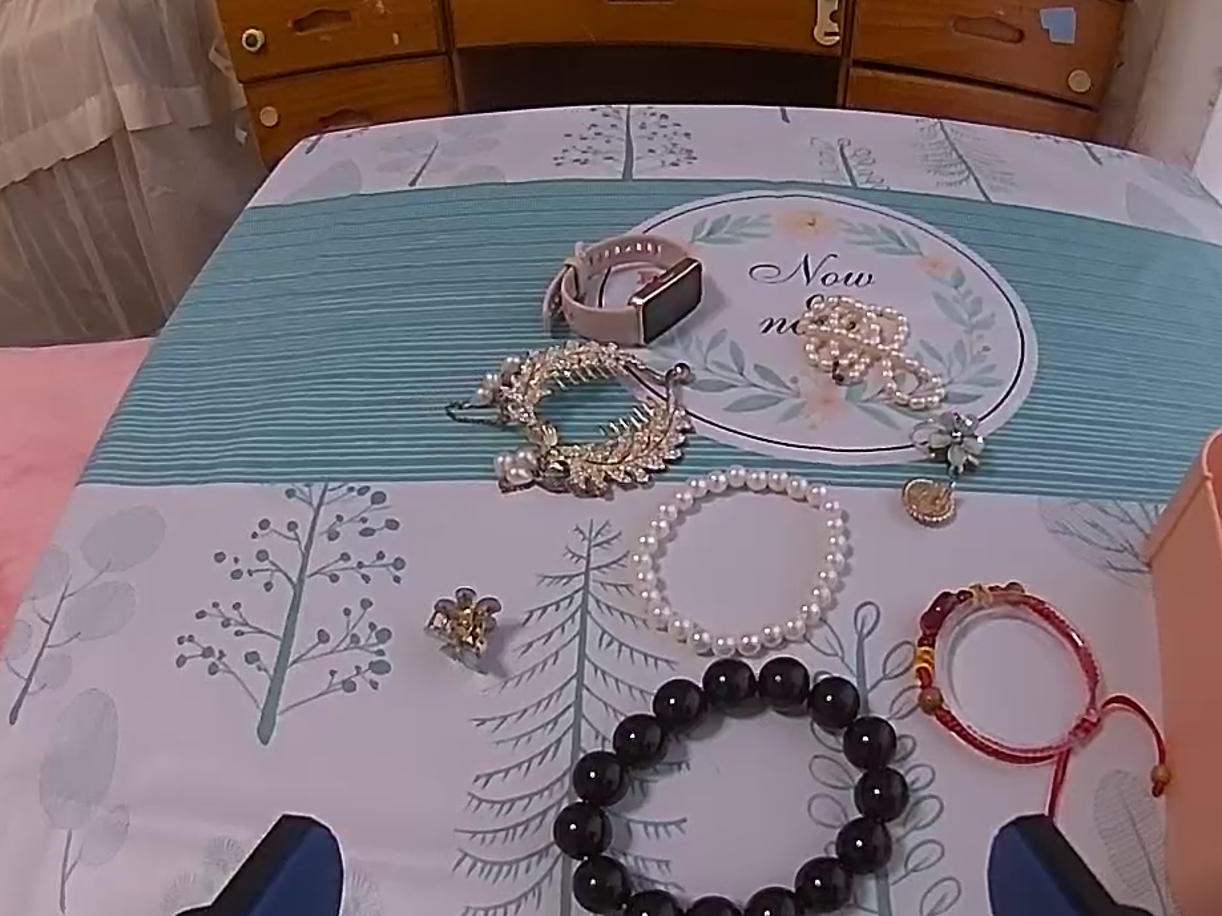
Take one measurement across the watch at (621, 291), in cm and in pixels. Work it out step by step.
True size ≈ 6.6 cm
Endpoints: (548, 291), (702, 291)
Size in pixels = 702 - 548 = 154 px
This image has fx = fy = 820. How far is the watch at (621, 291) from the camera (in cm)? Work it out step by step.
Depth = focal length × true size / size in pixels = 820 × 6.6 / 154 = 35.1 cm
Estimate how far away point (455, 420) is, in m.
0.311
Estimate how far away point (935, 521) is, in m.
0.278
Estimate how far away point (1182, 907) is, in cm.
19.3
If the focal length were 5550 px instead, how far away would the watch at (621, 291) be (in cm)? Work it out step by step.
Depth = focal length × true size / size in pixels = 5550 × 6.6 / 154 = 237.9 cm
